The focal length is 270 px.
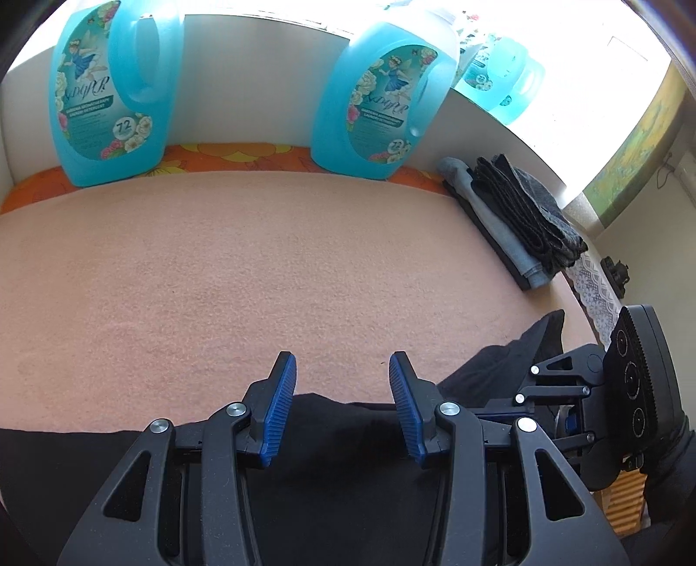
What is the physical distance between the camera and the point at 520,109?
0.42m

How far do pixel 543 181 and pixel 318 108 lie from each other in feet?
2.30

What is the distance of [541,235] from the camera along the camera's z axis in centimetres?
31.5

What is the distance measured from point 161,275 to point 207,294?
4.2 cm

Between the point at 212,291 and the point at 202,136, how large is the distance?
0.24 meters

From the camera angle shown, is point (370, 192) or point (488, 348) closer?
point (488, 348)

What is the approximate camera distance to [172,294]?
0.534 feet

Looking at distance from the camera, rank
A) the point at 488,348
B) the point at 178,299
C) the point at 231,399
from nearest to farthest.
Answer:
1. the point at 231,399
2. the point at 178,299
3. the point at 488,348

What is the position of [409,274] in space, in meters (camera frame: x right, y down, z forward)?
(0.068, -0.014, 0.264)

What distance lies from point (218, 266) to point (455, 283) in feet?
0.81

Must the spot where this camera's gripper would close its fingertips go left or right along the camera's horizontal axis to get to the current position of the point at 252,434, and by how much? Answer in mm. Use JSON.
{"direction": "left", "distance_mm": 26}

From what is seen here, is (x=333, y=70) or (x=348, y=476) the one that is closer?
(x=348, y=476)

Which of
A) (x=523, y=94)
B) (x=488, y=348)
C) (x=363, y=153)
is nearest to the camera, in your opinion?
(x=488, y=348)

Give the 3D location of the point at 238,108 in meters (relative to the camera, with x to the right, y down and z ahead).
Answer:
(-0.132, -0.228, 0.262)

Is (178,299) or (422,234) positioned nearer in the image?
(178,299)

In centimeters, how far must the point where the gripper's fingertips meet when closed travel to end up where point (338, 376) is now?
5.4

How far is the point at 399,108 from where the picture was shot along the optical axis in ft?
0.86

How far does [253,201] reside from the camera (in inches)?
9.60

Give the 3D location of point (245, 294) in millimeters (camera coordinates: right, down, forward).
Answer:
(-71, 4, 186)

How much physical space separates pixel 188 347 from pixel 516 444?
176 millimetres

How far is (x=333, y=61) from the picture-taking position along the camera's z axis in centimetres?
23.9

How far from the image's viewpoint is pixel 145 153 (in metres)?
0.20

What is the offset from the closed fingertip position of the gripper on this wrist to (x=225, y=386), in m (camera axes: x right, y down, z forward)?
(-0.072, 0.026, 0.015)

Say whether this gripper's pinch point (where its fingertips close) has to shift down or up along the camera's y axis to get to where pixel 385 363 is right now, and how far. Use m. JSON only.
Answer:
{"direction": "down", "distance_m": 0.022}

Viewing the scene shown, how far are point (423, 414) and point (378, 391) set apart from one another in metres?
0.12

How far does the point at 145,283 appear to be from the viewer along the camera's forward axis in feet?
0.52

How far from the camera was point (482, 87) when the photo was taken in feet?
1.35
